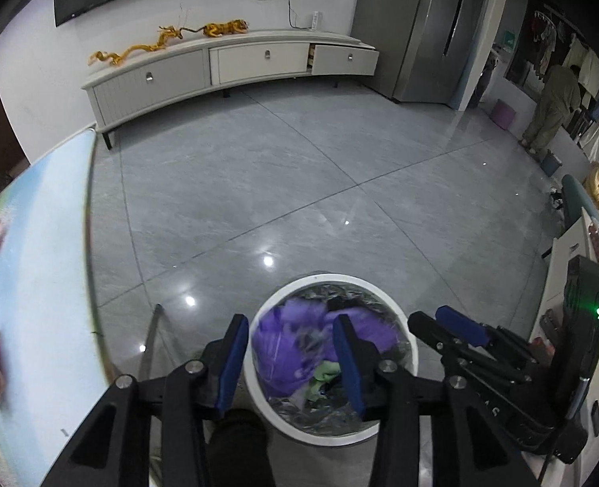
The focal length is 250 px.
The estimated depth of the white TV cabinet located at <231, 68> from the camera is 100 centimetres.
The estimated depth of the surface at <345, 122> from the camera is 117 centimetres.
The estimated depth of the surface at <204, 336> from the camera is 52 centimetres.
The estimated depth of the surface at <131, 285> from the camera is 56 centimetres.
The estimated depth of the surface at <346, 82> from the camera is 160 centimetres.
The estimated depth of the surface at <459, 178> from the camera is 106 centimetres.
